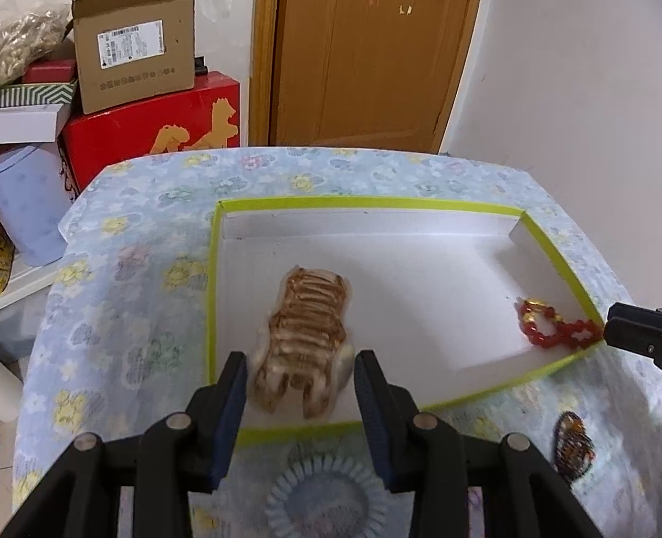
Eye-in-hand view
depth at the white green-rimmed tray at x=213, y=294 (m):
0.16
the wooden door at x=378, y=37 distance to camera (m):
0.82
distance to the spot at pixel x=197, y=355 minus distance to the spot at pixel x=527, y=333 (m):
-0.04
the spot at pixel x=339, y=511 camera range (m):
0.12
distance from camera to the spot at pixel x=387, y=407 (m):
0.08
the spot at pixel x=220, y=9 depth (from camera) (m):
0.57
